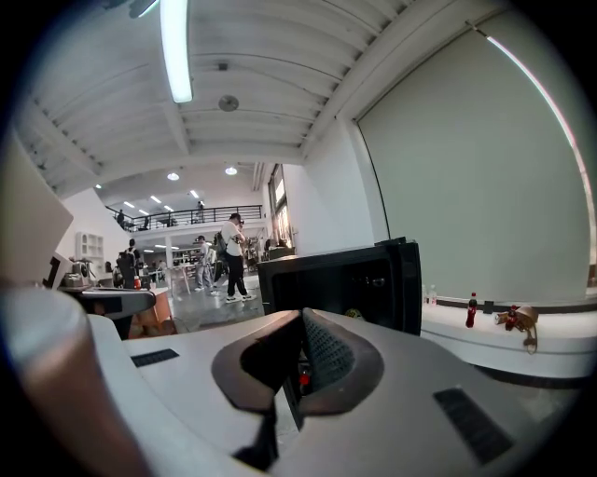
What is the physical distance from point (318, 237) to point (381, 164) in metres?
1.44

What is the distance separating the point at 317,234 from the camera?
2.40 m

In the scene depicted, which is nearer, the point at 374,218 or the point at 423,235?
the point at 423,235

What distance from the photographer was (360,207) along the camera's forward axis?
57.78 inches

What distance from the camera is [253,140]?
2078 mm

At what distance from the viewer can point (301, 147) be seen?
96.11 inches

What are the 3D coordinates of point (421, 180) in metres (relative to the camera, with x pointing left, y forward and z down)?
(-1.086, 1.005, -0.539)

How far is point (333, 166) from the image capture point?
5.969 feet

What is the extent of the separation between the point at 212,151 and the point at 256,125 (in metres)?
0.81

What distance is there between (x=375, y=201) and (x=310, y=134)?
1685 millimetres

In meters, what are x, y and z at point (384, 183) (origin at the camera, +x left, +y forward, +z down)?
(-0.915, 1.374, -0.613)

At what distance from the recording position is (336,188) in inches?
71.92

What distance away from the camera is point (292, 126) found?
77.00 inches

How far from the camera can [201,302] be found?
257.5 centimetres

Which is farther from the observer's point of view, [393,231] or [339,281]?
[393,231]

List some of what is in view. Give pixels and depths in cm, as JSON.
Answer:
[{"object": "fridge", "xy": [336, 280], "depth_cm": 65.6}]

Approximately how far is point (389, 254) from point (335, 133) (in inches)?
79.65

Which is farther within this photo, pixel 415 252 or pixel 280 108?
pixel 280 108
